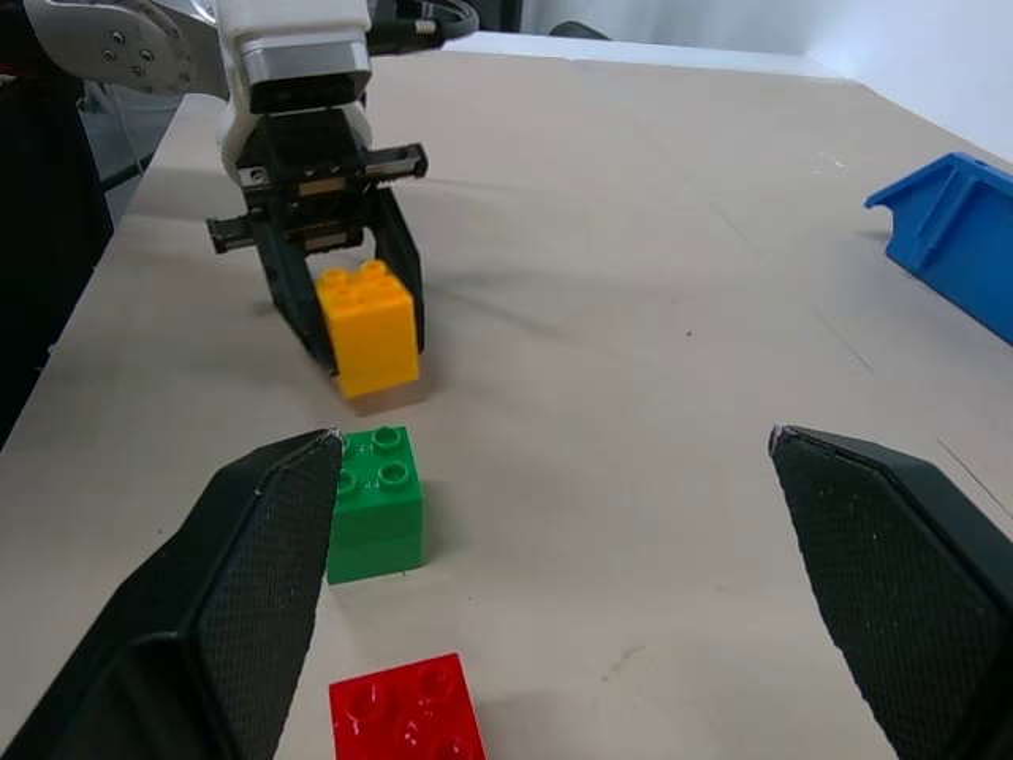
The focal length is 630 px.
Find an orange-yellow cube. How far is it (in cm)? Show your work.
Position in the image: (368, 304)
Endpoints: (359, 272), (386, 387)
Size in pixels = √((386 - 359)² + (387 - 272)²) = 118 px
Real size ≈ 4.4 cm
Depth = focal length × real size / size in pixels = 630 × 4.4 / 118 = 23.5 cm
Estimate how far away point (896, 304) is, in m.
0.359
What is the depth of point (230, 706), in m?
0.062
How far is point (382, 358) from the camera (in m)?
0.232
